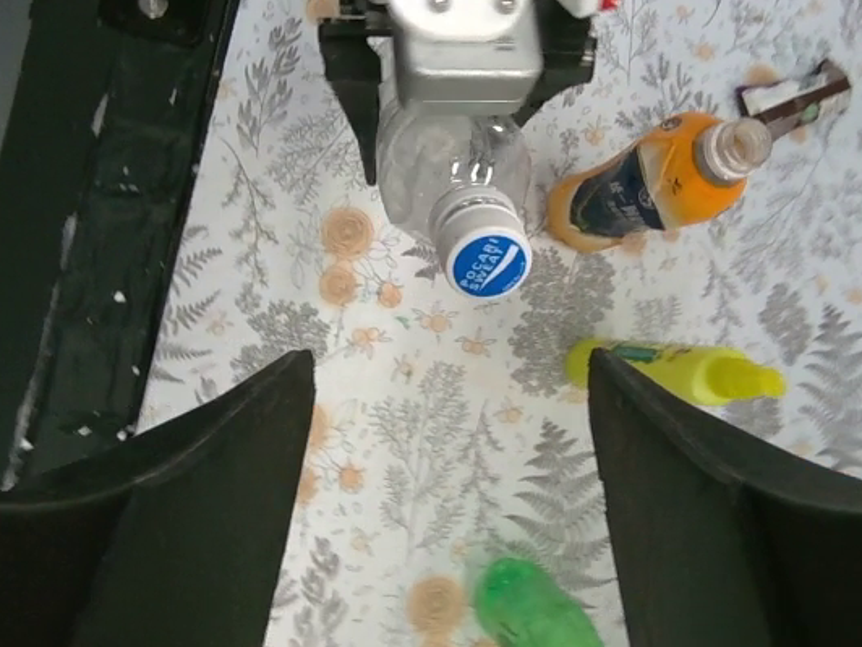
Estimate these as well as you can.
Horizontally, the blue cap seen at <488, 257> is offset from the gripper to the right.
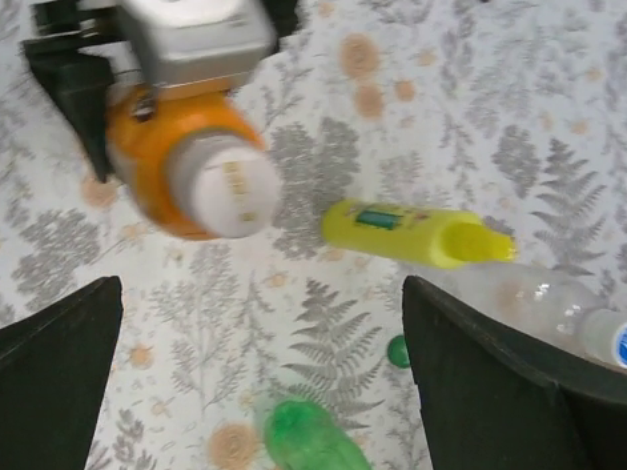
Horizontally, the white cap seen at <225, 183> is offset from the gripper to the left.
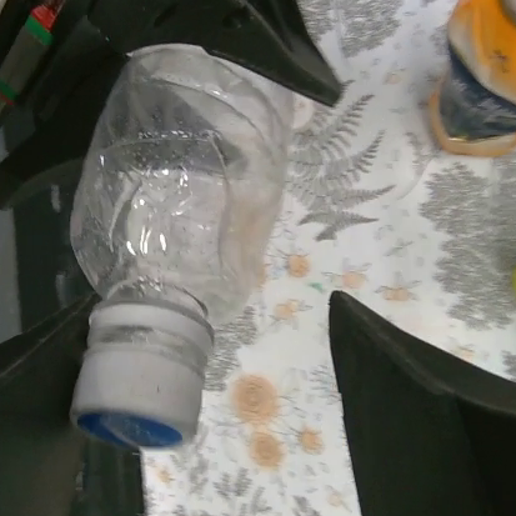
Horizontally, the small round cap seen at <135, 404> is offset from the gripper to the left.
